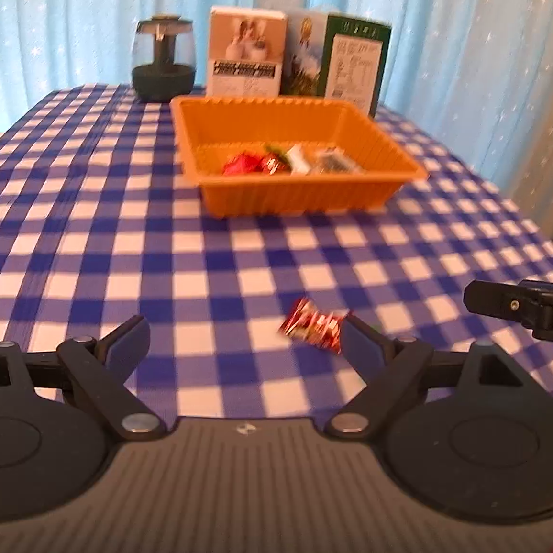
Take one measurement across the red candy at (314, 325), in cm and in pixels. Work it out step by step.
Physical size ≈ 2.6 cm
Edges: (308, 343), (320, 311)
Size in pixels = sqrt((320 - 308)^2 + (343 - 311)^2) = 34 px
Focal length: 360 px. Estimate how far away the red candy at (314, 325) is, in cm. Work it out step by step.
Depth = focal length * physical size / size in pixels = 360 * 2.6 / 34 = 27.5 cm
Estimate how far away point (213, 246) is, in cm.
33.9
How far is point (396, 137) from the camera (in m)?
0.614
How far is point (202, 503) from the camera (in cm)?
4.1
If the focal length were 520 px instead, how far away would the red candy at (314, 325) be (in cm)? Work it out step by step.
Depth = focal length * physical size / size in pixels = 520 * 2.6 / 34 = 39.8 cm
